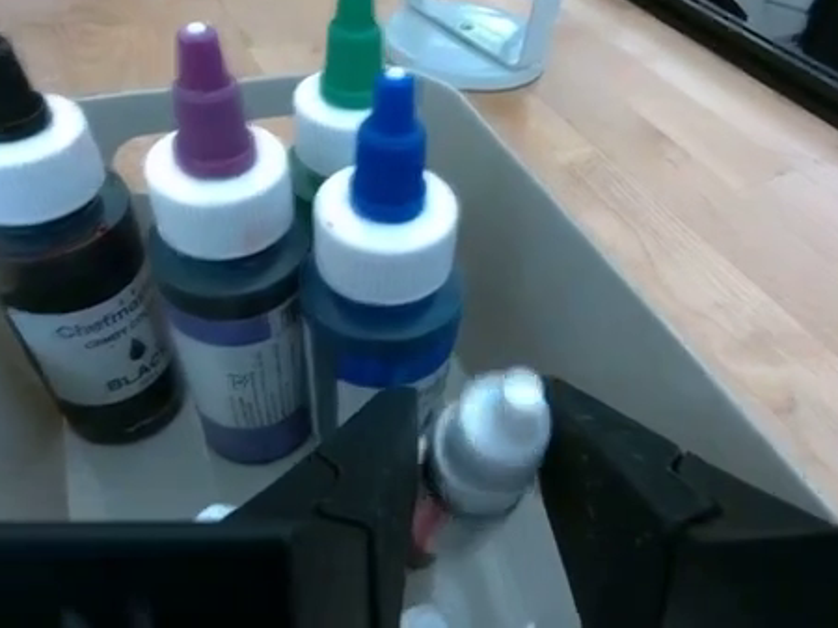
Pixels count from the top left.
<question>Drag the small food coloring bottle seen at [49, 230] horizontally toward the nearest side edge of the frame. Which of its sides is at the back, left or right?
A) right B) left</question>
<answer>A)</answer>
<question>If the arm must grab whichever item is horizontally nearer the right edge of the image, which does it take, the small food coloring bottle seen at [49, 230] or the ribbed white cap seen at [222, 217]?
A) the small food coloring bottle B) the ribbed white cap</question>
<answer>B)</answer>
